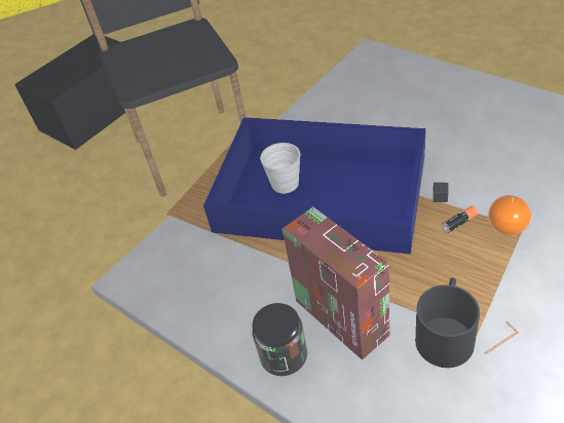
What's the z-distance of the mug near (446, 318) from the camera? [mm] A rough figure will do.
1010 mm

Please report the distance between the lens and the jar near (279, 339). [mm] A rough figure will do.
917 mm

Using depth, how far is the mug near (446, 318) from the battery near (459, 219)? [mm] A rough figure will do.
207 mm

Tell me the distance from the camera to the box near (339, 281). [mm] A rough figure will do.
881 mm

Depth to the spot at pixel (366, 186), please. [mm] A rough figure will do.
1240 mm

